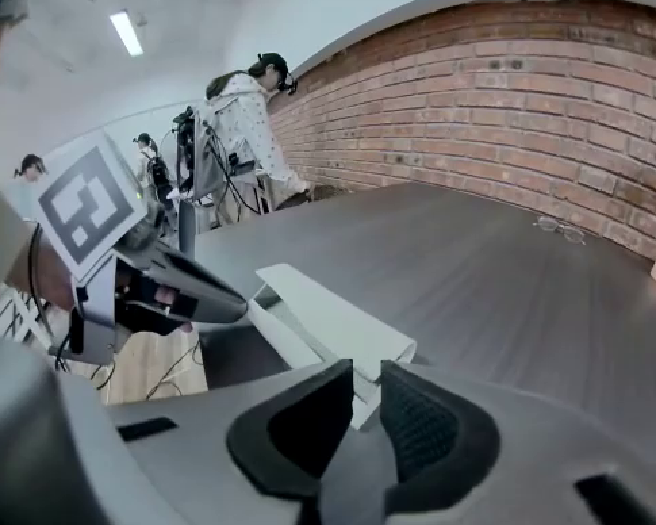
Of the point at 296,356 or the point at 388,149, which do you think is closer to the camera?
the point at 296,356

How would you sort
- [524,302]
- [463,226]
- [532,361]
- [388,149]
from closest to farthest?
[532,361] < [524,302] < [463,226] < [388,149]

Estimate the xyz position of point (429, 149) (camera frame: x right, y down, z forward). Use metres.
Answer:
(0.378, -0.442, 0.665)

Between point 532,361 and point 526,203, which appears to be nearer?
point 532,361

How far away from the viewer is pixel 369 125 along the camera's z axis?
2.876ft

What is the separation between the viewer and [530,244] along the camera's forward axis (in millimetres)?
274

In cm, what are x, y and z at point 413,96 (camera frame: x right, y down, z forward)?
(30.9, -65.9, 62.6)

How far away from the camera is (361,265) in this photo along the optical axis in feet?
0.94

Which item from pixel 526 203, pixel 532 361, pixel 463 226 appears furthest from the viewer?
pixel 526 203

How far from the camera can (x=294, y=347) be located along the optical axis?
15.9 cm

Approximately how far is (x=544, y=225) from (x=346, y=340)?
55.3cm

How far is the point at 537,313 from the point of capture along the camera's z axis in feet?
0.51

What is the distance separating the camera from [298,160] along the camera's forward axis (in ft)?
5.51

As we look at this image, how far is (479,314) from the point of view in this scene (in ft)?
0.58

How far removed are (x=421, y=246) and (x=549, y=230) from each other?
364mm

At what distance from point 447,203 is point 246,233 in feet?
1.71

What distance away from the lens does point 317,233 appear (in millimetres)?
400

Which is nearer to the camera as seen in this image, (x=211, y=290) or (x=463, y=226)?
(x=211, y=290)

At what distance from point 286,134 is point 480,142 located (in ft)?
5.63

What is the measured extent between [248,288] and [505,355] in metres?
0.30

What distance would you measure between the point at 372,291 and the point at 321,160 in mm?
1366

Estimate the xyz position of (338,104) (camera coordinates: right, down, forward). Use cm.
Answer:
(3.1, -90.6, 101.0)

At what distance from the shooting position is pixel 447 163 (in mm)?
624
